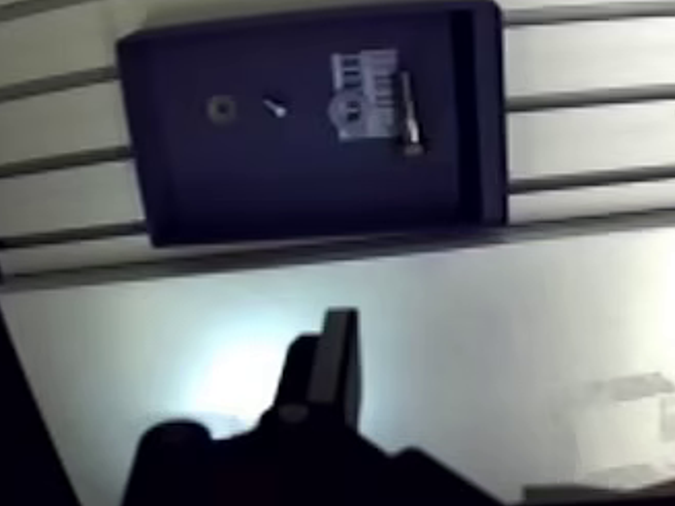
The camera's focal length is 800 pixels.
**Question:** Checking: how far is the striped pale label at (356, 71) from my camera right now? Reply in plain English.
**Answer:** The distance between the lens and the striped pale label at (356, 71) is 0.433 metres.

**Question:** How far is the spot at (292, 424) from where the picture was taken? Reply in plain English.
**Answer:** Measured from the camera, the spot at (292, 424) is 0.122 metres away.

**Question:** Who's closer to the camera, the spot at (131, 428) or the tray at (174, 178)? Reply in plain English.
**Answer:** When the spot at (131, 428) and the tray at (174, 178) are compared by distance to the camera, the closer is the tray at (174, 178).

**Question:** how far away is the spot at (607, 116) from the camera in this shot
Reply in plain English.
**Answer:** The scene depth at the spot at (607, 116) is 0.436 metres.

**Question:** Which one's nearer, the spot at (438, 67) or the spot at (250, 418)? Reply in plain English.
**Answer:** Depth-wise, of the spot at (438, 67) and the spot at (250, 418), the nearer is the spot at (438, 67).

**Question:** How far do you reckon the spot at (568, 271) is from the striped pale label at (356, 71)? Reply in plain English.
**Answer:** A straight line from the spot at (568, 271) to the striped pale label at (356, 71) would be 0.176 metres long.

**Question:** Is the spot at (568, 271) more than 1 metre from where the picture was taken? Reply YES or NO.
**Answer:** NO

**Question:** What's the distance to the spot at (320, 3) from the camera position? Reply in plain English.
**Answer:** In this image, the depth of the spot at (320, 3) is roughly 0.425 metres.

